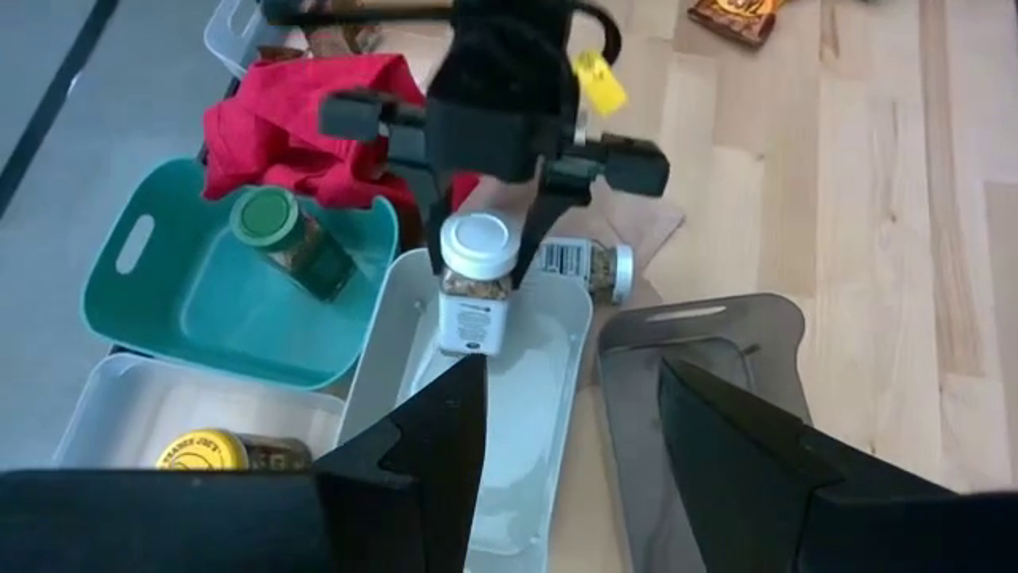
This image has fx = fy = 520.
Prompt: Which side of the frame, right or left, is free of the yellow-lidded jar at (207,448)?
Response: right

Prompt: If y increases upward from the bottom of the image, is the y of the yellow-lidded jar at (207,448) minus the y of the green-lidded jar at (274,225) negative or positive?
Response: negative

